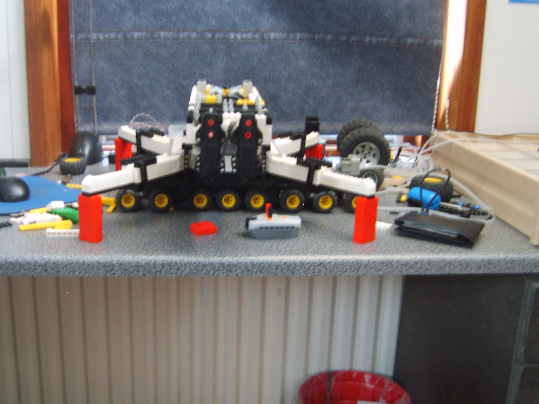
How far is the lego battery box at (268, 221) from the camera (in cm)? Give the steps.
Edge pixels: (245, 220), (301, 220)
Real size ~ 8.5 cm
Size in the image = 301 - 245 = 56 px
Focal length ~ 650 px
Depth = focal length * real size / size in the image = 650 * 8.5 / 56 = 98.7 cm
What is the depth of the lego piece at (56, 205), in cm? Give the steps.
Edge pixels: (46, 207), (64, 202)
Real size ~ 3.2 cm
Size in the image = sqrt((64 - 46)**2 + (207 - 202)**2) = 19 px
Depth = focal length * real size / size in the image = 650 * 3.2 / 19 = 109.5 cm
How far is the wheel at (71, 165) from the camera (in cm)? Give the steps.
Edge pixels: (59, 164), (86, 164)
Real size ~ 5.9 cm
Size in the image = 86 - 59 = 27 px
Depth = focal length * real size / size in the image = 650 * 5.9 / 27 = 142.0 cm
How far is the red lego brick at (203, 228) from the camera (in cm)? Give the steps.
Edge pixels: (190, 230), (216, 226)
Real size ~ 4.2 cm
Size in the image = sqrt((216 - 190)**2 + (230 - 226)**2) = 26 px
Depth = focal length * real size / size in the image = 650 * 4.2 / 26 = 105.0 cm
